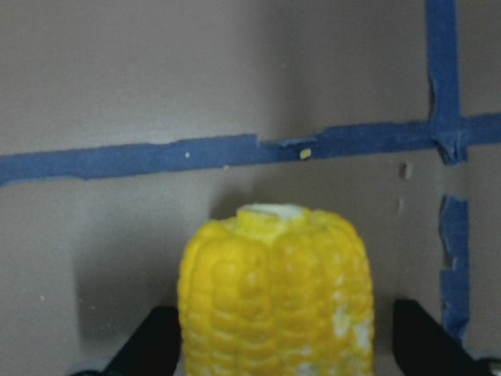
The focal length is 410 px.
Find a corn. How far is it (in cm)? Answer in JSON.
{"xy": [274, 287], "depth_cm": 9.7}
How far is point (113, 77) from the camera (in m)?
0.131
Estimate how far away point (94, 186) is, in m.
0.134
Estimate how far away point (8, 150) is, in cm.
13.2
